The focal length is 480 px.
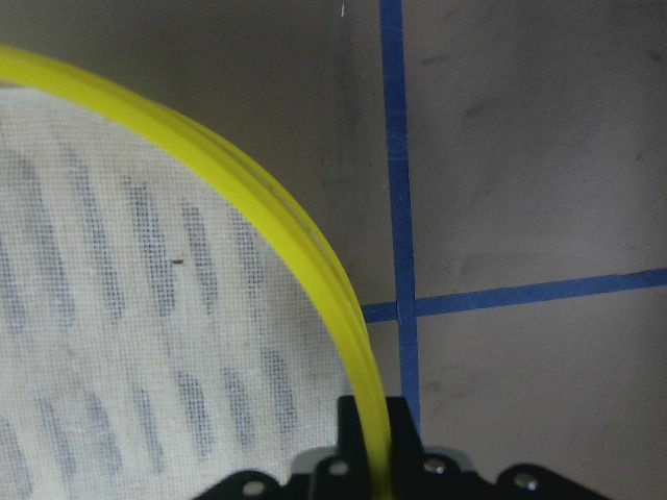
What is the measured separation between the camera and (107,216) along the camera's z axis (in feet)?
0.569

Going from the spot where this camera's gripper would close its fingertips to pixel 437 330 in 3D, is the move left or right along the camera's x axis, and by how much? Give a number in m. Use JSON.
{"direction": "right", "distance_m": 0.040}

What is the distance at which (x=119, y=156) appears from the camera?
0.169 meters

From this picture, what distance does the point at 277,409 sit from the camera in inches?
6.96

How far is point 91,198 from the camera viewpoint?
6.73 inches

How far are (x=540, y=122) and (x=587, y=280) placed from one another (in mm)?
89

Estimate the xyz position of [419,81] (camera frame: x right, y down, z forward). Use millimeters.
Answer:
(37, -76, 222)

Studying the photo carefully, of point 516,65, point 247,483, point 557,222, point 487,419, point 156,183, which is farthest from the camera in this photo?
point 487,419

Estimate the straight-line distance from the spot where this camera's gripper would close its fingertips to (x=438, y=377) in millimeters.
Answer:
110

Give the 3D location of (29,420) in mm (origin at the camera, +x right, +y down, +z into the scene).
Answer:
(-126, 71, 195)

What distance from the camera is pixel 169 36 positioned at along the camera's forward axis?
20.5 cm

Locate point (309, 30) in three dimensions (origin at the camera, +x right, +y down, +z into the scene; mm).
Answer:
(-13, -95, 211)

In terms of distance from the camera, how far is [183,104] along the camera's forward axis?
0.212 m

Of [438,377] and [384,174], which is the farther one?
[438,377]

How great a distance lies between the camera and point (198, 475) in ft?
0.587

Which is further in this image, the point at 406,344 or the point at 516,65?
the point at 406,344

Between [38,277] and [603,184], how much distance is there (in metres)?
0.260

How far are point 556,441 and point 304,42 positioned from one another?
25.8 cm

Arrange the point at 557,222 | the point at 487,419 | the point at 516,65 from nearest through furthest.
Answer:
the point at 516,65 < the point at 557,222 < the point at 487,419

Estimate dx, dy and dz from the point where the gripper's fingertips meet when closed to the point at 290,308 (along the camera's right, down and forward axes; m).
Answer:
(-0.029, -0.037, 0.019)

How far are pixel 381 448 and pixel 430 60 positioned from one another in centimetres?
17.0

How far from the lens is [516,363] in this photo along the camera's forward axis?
264 mm

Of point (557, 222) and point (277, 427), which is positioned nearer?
point (277, 427)

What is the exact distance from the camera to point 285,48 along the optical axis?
21.2 cm

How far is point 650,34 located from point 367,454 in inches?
9.29

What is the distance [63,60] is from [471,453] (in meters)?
0.284

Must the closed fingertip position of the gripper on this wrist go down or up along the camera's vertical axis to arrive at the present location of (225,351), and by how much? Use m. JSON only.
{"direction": "up", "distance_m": 0.021}
